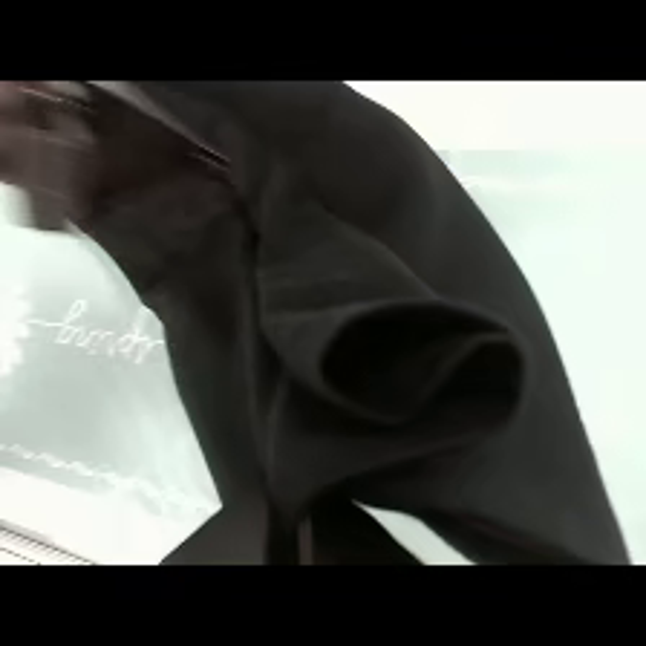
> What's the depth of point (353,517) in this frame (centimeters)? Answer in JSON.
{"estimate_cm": 16}
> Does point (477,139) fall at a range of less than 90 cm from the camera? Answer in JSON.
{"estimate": true}
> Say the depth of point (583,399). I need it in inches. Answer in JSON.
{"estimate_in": 14}
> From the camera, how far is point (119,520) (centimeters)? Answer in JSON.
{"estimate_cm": 53}
